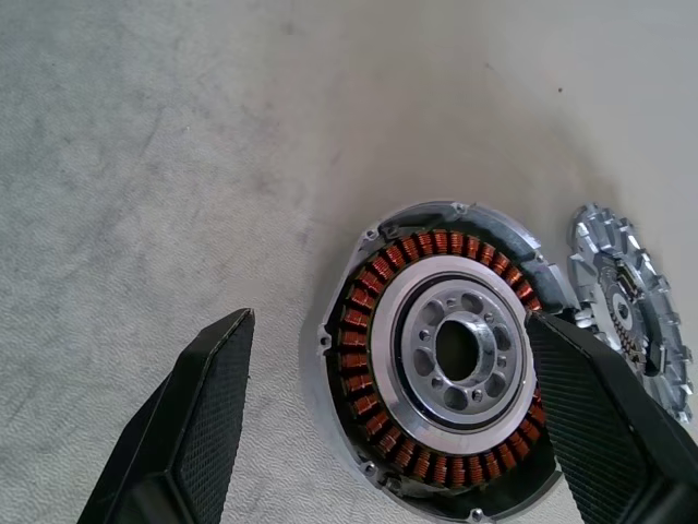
In camera coordinates, pixel 188,419 has a depth of 0.065 m.
Given pixel 249,81 and pixel 83,432, the farther one from the lens is pixel 249,81.
Pixel 383,463 appears at a camera distance of 0.118 m.
The distance between the lens and pixel 71,282 is 0.117 m.
The range from the camera to pixel 118,76 is 0.140 m.
The camera's distance to pixel 20,319 comes out to 0.110 m.
